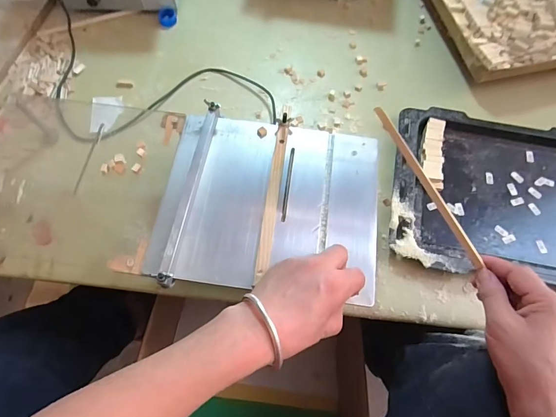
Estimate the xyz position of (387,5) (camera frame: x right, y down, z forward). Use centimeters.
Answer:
(21.9, -40.6, 70.9)

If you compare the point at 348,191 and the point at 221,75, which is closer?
the point at 348,191

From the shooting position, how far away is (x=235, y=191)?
1.488ft

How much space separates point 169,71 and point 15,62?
0.269 metres

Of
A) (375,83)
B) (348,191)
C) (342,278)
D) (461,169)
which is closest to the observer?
(342,278)

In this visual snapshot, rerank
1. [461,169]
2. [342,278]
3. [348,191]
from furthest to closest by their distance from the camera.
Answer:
[461,169] > [348,191] > [342,278]

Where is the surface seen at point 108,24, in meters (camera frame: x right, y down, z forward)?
(-0.327, -0.356, 0.680)

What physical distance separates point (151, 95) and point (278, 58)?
0.242 meters

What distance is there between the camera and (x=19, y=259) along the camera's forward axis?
49.9cm

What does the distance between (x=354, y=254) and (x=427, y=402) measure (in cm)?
17.4

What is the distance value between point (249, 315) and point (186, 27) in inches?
23.72

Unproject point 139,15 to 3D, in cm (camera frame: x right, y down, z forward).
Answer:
(-27.2, -37.8, 68.9)

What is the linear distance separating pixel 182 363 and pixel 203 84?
1.643ft

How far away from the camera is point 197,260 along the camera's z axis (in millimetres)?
412

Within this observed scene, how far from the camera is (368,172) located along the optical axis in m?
0.466

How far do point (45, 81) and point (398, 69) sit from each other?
629 millimetres

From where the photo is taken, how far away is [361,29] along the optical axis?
693mm

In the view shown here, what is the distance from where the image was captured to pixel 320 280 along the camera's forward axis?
0.317 meters

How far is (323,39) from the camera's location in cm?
68.3

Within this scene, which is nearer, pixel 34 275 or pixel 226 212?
pixel 226 212

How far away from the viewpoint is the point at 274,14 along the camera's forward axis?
2.289 feet

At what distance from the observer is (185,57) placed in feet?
2.152

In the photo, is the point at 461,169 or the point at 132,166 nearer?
the point at 132,166
